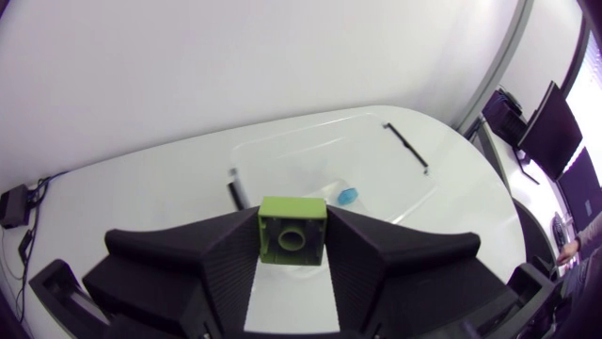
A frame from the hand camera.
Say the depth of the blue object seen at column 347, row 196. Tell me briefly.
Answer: Maybe 41.9 cm.
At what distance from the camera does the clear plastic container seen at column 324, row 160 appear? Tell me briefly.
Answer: Looks like 51.2 cm.
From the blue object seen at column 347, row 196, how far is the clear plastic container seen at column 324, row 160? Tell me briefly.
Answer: I'd say 12.1 cm.
